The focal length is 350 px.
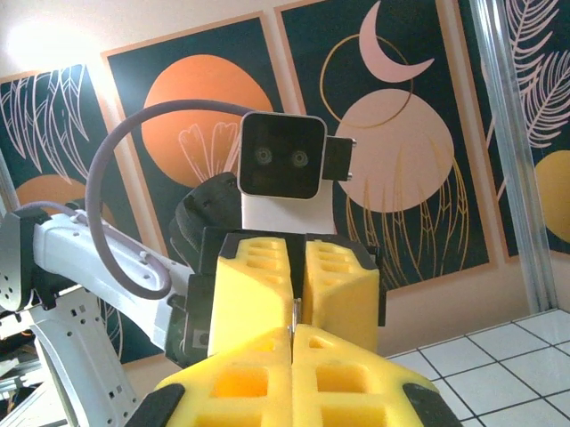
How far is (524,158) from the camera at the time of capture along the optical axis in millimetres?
711

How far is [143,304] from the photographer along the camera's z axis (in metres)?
0.296

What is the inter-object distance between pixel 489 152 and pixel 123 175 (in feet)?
2.492

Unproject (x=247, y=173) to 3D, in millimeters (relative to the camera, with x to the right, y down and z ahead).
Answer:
(-19, -22, 177)

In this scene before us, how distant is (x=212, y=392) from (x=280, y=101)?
2.281 ft

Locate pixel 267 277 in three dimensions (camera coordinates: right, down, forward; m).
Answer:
(-0.005, 0.019, 0.112)

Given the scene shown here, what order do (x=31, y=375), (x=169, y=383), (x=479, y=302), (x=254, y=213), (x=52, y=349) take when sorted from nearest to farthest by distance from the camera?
(x=169, y=383), (x=254, y=213), (x=52, y=349), (x=479, y=302), (x=31, y=375)

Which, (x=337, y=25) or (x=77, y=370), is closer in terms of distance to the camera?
(x=77, y=370)

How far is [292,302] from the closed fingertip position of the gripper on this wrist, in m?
0.012

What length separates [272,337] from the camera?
83 mm

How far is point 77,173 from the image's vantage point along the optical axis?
702mm

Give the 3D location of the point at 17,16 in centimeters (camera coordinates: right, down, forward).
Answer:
(-50.8, -38.2, 66.5)

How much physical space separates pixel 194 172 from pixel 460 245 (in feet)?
1.909

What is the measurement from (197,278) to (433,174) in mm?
679

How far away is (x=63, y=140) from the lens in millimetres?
694

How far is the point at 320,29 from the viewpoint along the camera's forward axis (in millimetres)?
696

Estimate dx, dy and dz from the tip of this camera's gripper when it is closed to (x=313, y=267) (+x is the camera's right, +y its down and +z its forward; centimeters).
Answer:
(0.8, -1.7, 3.0)

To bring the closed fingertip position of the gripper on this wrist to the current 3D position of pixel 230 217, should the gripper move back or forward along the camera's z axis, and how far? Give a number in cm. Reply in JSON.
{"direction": "forward", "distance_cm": 16.2}

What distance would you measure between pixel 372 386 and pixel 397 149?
0.721m

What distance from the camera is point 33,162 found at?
0.697 meters

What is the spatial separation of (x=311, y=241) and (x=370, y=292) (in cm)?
4.6

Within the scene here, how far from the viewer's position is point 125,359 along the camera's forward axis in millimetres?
742

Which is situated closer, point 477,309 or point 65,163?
point 65,163

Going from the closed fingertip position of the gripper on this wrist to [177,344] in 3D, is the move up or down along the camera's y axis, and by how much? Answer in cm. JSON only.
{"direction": "down", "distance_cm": 6.7}

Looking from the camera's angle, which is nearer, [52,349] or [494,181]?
[52,349]

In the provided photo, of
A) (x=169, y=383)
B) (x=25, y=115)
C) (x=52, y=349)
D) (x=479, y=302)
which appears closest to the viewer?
(x=169, y=383)

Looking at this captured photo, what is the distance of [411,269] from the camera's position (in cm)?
75.4
